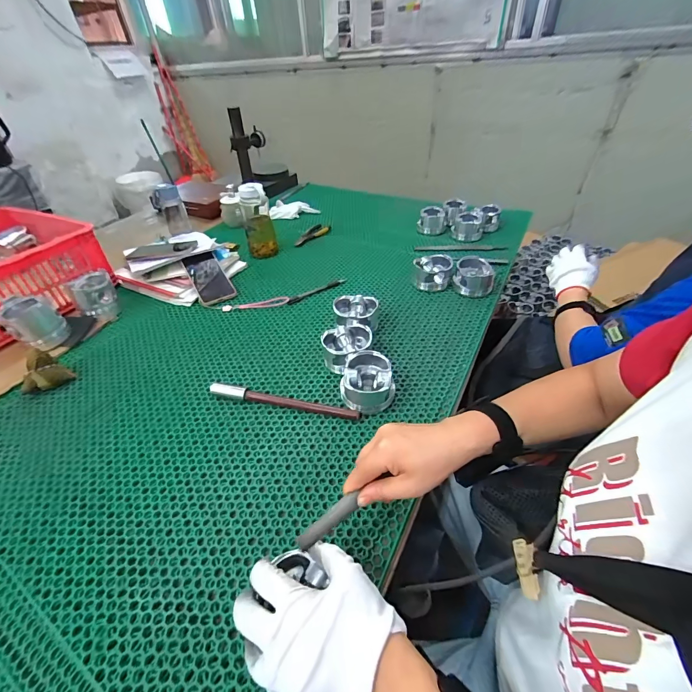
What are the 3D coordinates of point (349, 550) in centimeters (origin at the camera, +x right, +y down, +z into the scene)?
(0.3, 22.9, 38.0)

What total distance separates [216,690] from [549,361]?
0.869 meters

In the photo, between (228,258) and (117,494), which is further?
(228,258)

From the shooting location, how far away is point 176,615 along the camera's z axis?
34.1 centimetres

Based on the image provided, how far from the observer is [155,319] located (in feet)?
2.437

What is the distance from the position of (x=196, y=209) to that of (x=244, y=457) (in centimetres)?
97.3

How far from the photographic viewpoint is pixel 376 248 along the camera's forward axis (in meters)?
0.942

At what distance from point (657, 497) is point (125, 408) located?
0.645 metres

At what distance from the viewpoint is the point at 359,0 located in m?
1.850

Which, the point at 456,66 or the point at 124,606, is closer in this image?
the point at 124,606

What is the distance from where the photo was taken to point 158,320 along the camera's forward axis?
0.736 m

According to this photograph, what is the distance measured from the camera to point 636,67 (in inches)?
62.08

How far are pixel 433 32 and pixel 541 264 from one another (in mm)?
1413

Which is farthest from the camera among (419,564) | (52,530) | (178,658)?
(419,564)

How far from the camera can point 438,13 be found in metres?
1.737

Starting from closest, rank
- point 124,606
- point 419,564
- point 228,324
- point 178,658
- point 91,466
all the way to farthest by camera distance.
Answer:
1. point 178,658
2. point 124,606
3. point 91,466
4. point 228,324
5. point 419,564

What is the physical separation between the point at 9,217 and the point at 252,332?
2.575 ft

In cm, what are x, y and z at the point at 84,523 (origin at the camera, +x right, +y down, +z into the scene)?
(-31.8, 21.6, 41.4)

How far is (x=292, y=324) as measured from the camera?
0.694m

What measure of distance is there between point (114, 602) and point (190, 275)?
0.622 m

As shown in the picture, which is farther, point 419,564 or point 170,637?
point 419,564

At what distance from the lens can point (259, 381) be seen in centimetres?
57.8

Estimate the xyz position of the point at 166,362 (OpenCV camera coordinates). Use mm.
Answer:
(-335, 31, 631)
